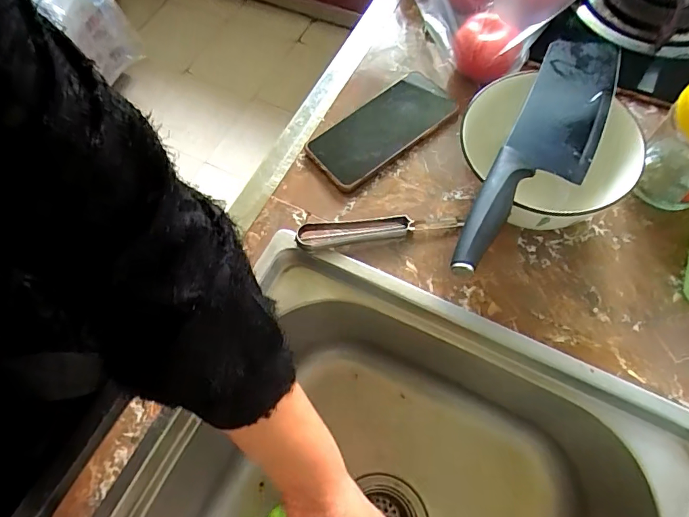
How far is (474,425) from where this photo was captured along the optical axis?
51.2 cm

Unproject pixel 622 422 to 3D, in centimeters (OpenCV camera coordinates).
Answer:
(23.2, 13.7, 37.1)

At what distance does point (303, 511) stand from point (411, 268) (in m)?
0.225

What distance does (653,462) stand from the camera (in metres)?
0.357

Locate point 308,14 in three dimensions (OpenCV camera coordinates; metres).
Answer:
(-0.128, -0.888, 1.626)

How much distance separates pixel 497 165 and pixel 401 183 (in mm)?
130

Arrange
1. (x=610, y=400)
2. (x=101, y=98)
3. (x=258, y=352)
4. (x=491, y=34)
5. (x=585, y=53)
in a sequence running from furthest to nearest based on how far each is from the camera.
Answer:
1. (x=491, y=34)
2. (x=585, y=53)
3. (x=610, y=400)
4. (x=258, y=352)
5. (x=101, y=98)

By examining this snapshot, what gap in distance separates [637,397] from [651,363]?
0.041m

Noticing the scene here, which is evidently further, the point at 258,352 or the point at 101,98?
the point at 258,352

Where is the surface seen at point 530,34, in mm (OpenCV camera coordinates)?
(195, -233, 463)

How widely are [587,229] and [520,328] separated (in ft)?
0.407

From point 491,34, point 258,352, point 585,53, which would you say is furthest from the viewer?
point 491,34

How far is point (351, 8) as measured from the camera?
1571mm

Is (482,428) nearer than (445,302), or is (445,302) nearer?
(445,302)

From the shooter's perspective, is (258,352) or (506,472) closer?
(258,352)

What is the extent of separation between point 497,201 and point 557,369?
16.1 centimetres

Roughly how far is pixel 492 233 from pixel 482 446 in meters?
0.298

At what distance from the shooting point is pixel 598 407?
37.5cm

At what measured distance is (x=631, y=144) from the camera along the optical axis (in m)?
0.367

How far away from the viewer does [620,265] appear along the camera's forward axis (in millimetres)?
418

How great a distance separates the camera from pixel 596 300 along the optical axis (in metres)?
0.404

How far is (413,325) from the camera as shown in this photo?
42.1 cm

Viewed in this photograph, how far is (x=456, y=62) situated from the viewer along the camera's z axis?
19.86 inches
